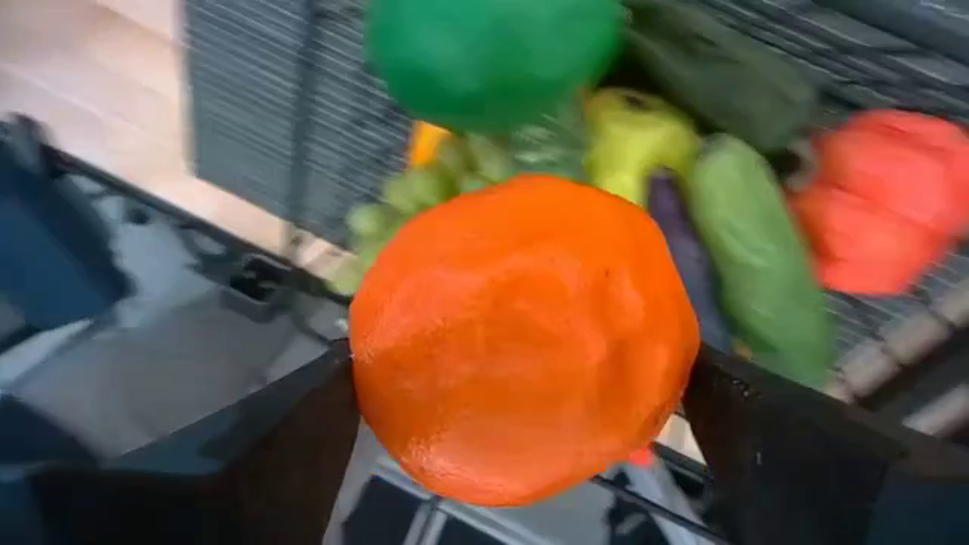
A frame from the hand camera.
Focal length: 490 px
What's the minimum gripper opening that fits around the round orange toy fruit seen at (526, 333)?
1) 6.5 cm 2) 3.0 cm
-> 1)
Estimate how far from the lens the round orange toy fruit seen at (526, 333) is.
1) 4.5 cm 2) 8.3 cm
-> 2)
